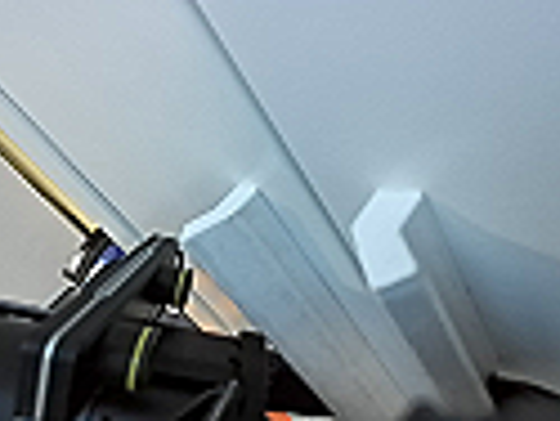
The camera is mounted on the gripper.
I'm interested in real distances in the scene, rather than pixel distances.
How far off is the spot at (x=508, y=338) from the spot at (x=293, y=185)? Tell me briefly.

3.1 in or so.

ok so the spot at (x=360, y=24) and the spot at (x=293, y=185), which one is further away from the camera in this shot
Tell me briefly.

The spot at (x=293, y=185) is further.

Tell me how far into the scene the spot at (x=302, y=132) sits, measured from the camera. Tell me briefly.

Approximately 4.2 in.

2 in — is the spot at (x=409, y=176) closer than that to the camera? (yes/no)

no

Check whether the spot at (x=266, y=239) lies at a greater depth than the spot at (x=530, y=342). (yes/no)

yes

